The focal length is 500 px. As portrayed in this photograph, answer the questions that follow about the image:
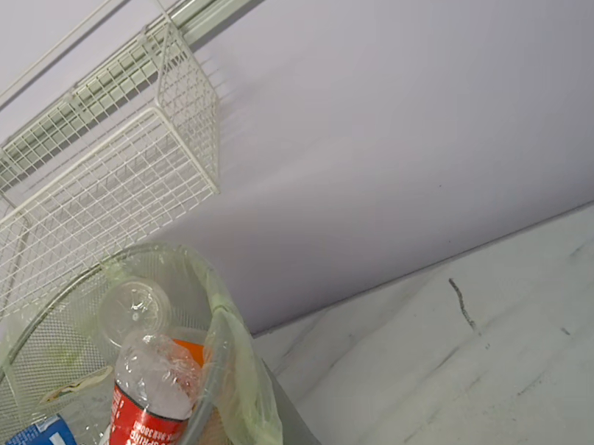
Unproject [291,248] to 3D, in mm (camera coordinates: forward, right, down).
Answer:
(647, -13, 32)

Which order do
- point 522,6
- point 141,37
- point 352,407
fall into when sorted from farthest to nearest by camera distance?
point 352,407, point 522,6, point 141,37

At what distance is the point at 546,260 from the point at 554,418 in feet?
0.546

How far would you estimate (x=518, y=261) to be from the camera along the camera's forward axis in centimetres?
62.6

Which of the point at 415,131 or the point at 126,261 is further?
the point at 415,131

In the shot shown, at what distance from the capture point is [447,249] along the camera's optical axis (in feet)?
2.232

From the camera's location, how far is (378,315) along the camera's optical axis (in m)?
0.647

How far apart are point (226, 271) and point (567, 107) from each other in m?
0.371

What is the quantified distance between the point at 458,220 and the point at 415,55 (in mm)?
201

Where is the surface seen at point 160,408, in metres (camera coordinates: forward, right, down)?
(0.272, -0.077, 0.101)

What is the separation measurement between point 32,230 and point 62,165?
0.266 feet

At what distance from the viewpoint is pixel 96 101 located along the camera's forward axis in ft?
1.529

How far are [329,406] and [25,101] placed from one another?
458 millimetres

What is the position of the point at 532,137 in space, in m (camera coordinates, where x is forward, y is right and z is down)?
(0.609, 0.216, -0.073)

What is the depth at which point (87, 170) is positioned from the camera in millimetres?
519

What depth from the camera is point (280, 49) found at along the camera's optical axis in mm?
506

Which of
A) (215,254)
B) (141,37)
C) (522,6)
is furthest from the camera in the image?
(215,254)

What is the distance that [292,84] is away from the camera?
1.730 feet

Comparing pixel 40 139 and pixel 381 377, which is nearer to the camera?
pixel 40 139

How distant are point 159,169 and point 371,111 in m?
0.219

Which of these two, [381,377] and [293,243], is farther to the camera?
[293,243]

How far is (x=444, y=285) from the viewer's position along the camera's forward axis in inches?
25.25

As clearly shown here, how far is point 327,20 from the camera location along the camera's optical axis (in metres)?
0.498
